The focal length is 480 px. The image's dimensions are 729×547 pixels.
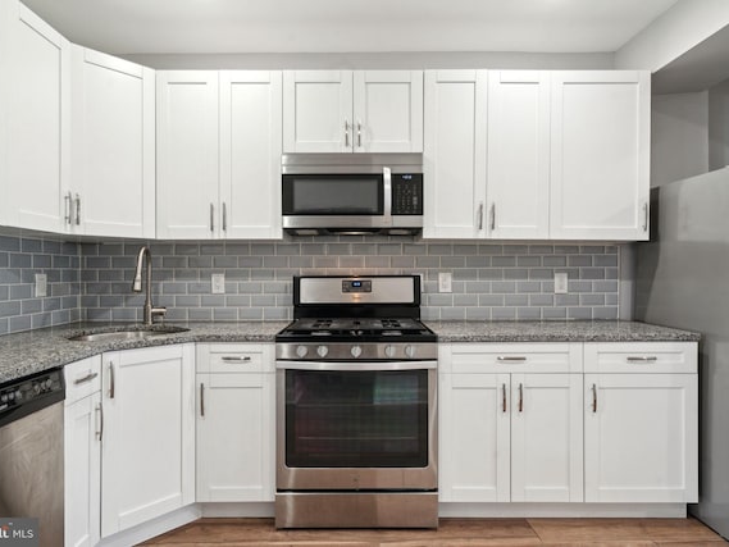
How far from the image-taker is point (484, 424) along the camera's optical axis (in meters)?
2.33

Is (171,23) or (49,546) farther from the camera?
(171,23)

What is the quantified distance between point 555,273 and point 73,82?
281 cm

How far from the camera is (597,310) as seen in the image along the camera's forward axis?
2.98m

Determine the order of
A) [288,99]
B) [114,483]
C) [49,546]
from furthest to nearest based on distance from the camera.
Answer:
[288,99], [114,483], [49,546]

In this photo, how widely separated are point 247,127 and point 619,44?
7.32 ft

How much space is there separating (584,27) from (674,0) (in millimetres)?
417

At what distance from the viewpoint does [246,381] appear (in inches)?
91.7

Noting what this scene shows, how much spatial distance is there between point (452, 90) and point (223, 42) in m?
1.37

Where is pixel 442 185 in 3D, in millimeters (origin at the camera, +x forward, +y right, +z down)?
(2606, 425, -482)

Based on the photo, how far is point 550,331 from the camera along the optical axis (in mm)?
2466

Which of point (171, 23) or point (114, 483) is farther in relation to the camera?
point (171, 23)

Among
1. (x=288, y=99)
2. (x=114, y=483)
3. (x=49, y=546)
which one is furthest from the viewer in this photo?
(x=288, y=99)

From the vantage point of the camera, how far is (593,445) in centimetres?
235

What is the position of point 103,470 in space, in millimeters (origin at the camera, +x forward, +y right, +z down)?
(2013, -1110, 837)

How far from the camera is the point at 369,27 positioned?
264cm

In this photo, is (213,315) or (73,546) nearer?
(73,546)

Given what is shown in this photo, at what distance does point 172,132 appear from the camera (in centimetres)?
257

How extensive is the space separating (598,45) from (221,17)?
218 cm

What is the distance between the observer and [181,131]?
8.46ft

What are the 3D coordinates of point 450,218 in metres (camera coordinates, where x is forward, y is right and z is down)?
(2.62, 0.47, -0.30)

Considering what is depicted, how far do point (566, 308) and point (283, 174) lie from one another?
1896 millimetres

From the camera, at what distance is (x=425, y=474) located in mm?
2292
